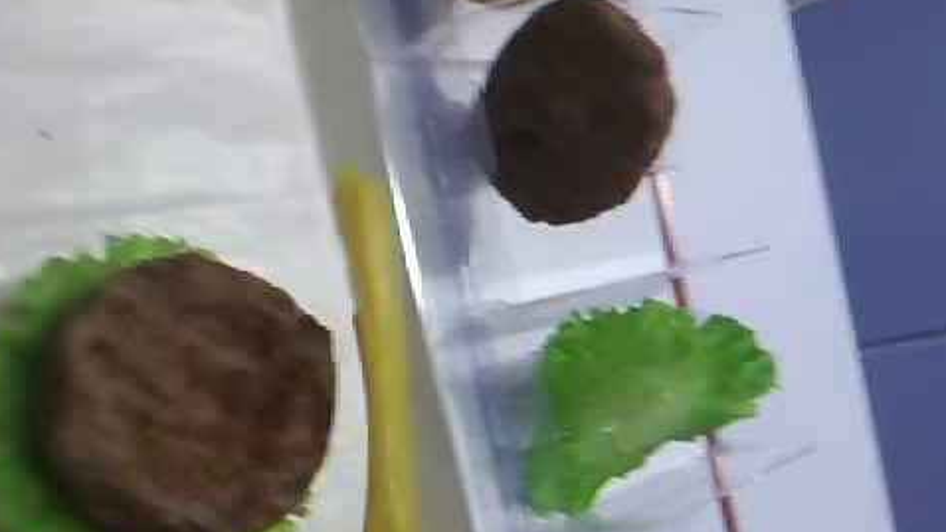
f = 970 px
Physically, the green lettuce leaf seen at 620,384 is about 9.6 cm in length.
